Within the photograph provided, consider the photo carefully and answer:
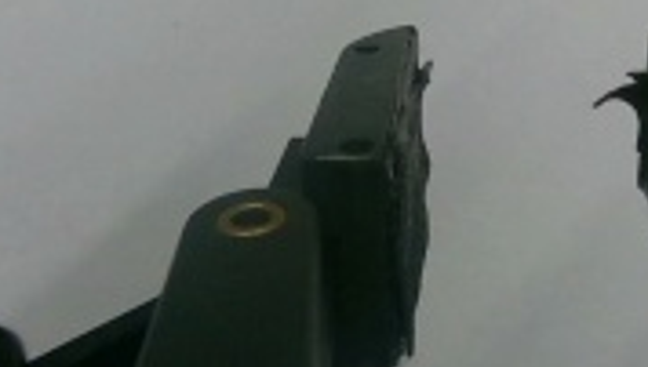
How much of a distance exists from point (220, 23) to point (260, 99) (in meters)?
0.02

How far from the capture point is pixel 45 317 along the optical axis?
16.8cm

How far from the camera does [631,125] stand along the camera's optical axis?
0.577 feet

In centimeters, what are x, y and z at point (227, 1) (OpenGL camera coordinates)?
(-2.2, 4.2, -18.8)

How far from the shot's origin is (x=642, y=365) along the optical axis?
0.16 meters

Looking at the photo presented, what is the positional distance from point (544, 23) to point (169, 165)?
92mm

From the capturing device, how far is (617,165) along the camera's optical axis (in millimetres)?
173

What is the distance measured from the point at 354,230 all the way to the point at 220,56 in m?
0.11

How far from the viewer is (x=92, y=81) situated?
0.18 metres

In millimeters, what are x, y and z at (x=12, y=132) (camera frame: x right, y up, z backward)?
(-63, 11, -180)

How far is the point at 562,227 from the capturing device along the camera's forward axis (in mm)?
170

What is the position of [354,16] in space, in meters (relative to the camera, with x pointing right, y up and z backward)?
(0.008, 0.040, -0.186)

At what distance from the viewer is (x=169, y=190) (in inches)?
6.88

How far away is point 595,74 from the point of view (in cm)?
18.0

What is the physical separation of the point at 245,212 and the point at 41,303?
10.2 centimetres

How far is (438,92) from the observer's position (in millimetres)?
179
